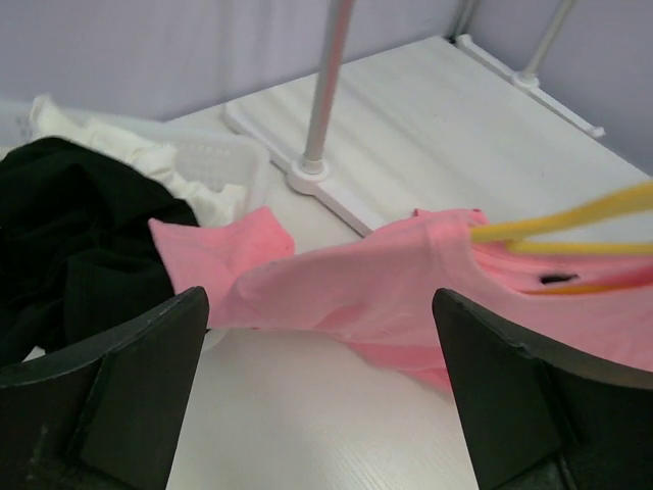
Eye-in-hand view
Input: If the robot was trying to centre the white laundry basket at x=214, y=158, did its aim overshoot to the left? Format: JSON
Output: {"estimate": "no"}
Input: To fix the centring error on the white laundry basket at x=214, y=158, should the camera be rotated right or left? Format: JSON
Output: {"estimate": "left"}
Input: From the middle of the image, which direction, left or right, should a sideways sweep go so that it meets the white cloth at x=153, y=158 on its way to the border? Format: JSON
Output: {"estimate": "left"}
